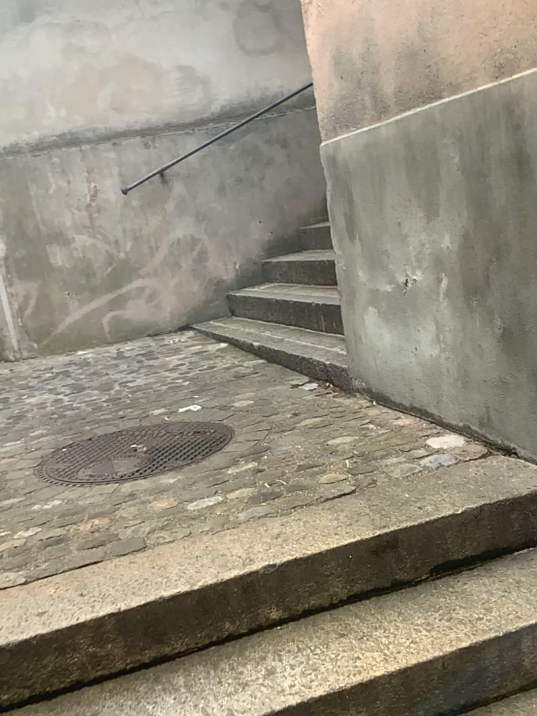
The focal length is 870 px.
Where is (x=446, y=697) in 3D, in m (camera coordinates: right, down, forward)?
(0.38, 0.73, 1.85)

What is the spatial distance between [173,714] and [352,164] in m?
1.99

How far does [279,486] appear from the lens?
253 centimetres

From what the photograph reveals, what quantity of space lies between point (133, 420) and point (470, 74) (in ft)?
6.37

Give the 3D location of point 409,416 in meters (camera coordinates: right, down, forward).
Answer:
(0.49, 0.21, 3.05)

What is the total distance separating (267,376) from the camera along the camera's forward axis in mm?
4010

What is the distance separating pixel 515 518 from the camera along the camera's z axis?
7.30 feet

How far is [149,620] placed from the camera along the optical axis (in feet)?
6.34

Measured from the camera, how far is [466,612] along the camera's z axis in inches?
78.0

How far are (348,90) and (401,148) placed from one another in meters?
0.35

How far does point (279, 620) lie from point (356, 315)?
5.05ft

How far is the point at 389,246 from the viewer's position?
295 cm

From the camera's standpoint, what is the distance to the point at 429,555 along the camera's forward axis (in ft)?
7.09

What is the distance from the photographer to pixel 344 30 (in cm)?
292

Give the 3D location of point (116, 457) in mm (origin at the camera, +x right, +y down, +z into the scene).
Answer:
(-543, 356, 3074)

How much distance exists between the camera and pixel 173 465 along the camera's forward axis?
113 inches
